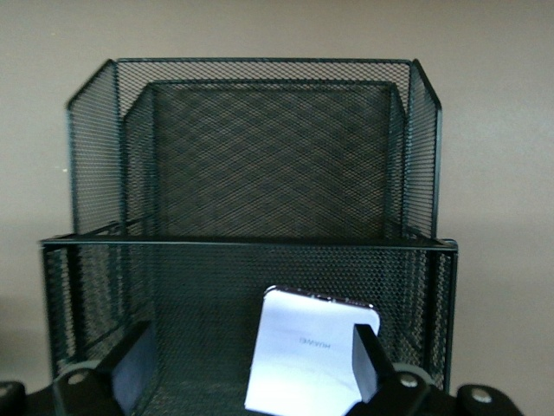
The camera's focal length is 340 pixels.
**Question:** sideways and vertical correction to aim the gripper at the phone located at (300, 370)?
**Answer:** I'd say 0.025 m right and 0.049 m down.

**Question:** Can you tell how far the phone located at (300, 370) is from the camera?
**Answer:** Roughly 0.213 m from the viewpoint.

